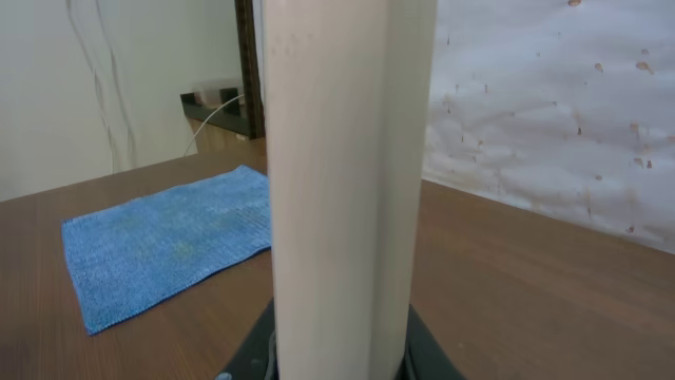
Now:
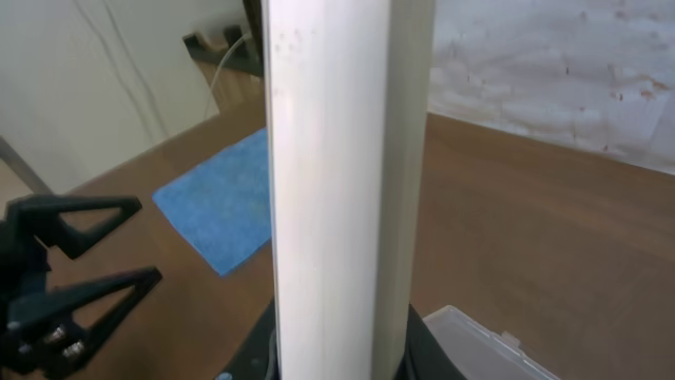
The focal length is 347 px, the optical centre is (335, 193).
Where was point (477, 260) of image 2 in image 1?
[468, 352]
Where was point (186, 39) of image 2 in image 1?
[183, 96]
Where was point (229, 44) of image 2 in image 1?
[223, 103]
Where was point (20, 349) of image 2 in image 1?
out of view
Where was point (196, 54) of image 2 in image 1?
[190, 111]
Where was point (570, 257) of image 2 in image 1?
[611, 365]
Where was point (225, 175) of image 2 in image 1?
[163, 211]
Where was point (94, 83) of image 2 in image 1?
[74, 119]
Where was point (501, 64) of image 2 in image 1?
[501, 123]
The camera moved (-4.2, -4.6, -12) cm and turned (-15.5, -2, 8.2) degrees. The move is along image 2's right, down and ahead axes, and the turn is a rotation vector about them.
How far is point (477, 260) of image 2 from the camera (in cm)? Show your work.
In image 1: (468, 352)
Lens distortion: small
Corrected for the turn = (468, 352) rotated by (15.5, 2, -8.2) degrees = (485, 231)
Disparity in y = 231 - 260 = -29 px
Pixels from centre = 231 - 193 = 38 px
Depth = (focal length * move down - pixels from centre * move ahead) / disparity = (347 * (-4.6) - 38 * (-12)) / (-29) = (-1596.2 - (-456)) / (-29) = -1140.2 / (-29) = 39.3 cm
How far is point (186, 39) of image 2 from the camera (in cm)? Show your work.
In image 1: (183, 96)
Lens distortion: small
Corrected for the turn = (183, 96) rotated by (15.5, 2, -8.2) degrees = (161, 12)
Disparity in y = 12 - 39 = -27 px
Pixels from centre = 12 - 193 = -181 px
Depth = (focal length * move down - pixels from centre * move ahead) / disparity = (347 * (-4.6) - (-181) * (-12)) / (-27) = (-1596.2 - 2172) / (-27) = -3768.2 / (-27) = 139.6 cm
